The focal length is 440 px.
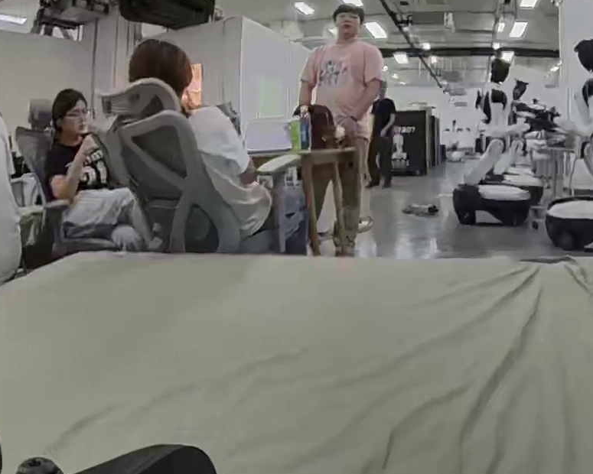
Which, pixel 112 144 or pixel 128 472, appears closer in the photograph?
pixel 128 472

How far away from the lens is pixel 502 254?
2722mm

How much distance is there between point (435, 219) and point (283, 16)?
528.0 centimetres

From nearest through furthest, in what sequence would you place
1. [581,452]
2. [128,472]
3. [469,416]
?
[128,472], [581,452], [469,416]

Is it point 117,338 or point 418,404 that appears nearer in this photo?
point 418,404

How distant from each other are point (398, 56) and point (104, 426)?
766.5 cm

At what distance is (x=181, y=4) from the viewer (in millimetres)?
6495

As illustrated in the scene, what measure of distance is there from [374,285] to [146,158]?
85.3 cm

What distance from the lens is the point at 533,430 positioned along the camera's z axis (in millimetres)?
385

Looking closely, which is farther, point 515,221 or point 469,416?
point 515,221

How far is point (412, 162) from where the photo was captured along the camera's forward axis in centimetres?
685.2

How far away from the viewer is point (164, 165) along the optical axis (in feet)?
4.502

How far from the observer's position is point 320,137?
2.324 metres

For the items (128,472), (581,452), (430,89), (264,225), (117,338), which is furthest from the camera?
(430,89)

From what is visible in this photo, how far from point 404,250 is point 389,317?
2.411 m

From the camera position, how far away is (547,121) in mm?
2581

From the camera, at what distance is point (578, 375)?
0.463 meters

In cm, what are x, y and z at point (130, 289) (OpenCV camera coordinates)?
(-41.7, 12.3, 105.5)

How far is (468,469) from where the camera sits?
35.7 cm

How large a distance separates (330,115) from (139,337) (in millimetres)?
1869

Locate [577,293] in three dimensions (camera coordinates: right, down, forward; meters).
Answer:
(0.542, 0.118, 0.723)

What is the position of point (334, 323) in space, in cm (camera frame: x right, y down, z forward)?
(6.3, 14.9, 75.6)

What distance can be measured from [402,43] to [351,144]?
5617 millimetres
